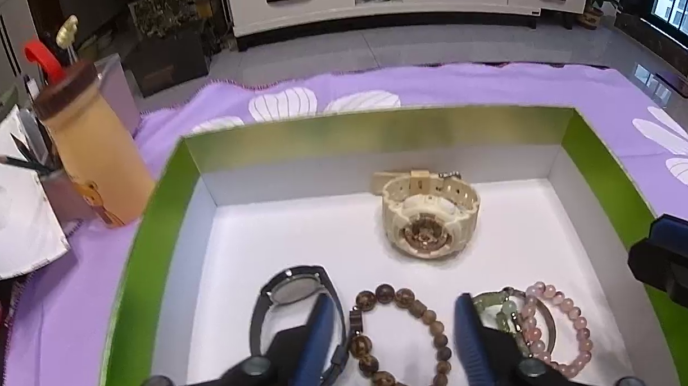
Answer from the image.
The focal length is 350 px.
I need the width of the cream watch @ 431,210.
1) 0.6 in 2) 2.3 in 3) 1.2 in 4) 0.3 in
2
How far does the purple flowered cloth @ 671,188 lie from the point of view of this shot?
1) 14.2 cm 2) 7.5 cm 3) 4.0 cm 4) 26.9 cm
4
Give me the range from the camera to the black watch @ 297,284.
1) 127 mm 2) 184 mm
2
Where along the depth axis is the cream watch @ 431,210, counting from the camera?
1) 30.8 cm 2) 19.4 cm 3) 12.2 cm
2
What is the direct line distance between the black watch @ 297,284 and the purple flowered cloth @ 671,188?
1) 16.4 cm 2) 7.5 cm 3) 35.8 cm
3
